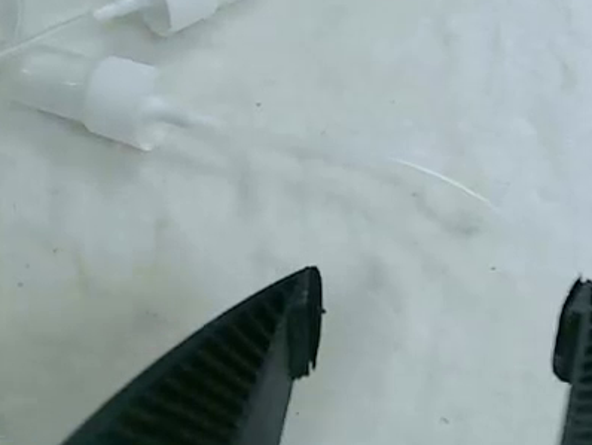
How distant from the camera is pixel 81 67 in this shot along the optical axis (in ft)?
0.584

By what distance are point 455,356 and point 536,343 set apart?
0.071 feet

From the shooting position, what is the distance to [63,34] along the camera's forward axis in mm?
200

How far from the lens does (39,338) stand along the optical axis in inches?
6.53

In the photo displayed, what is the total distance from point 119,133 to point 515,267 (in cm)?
11.0

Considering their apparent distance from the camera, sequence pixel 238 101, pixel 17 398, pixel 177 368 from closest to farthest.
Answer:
pixel 177 368 → pixel 17 398 → pixel 238 101

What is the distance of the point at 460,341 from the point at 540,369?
0.069 ft

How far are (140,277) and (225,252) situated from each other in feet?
0.070

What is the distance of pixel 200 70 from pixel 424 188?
0.242 ft

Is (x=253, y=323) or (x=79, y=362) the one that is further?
(x=79, y=362)

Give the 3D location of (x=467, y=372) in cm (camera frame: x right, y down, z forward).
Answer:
(4.2, 3.7, 16.5)

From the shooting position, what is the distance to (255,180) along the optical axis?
0.603ft

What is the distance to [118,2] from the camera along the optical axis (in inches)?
7.47

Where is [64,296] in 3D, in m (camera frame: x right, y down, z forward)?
(-0.055, 0.018, 0.170)

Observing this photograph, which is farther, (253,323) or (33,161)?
(33,161)

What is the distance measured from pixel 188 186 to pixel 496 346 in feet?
0.296

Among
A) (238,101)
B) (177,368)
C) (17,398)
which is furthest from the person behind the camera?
(238,101)

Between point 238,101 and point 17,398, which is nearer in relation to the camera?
point 17,398

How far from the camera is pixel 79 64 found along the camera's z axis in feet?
0.585

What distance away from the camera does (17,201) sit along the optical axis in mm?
180

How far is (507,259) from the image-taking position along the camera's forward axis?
0.177 m

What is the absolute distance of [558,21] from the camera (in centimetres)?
21.0

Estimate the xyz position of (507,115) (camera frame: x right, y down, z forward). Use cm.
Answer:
(6.3, -3.2, 19.5)
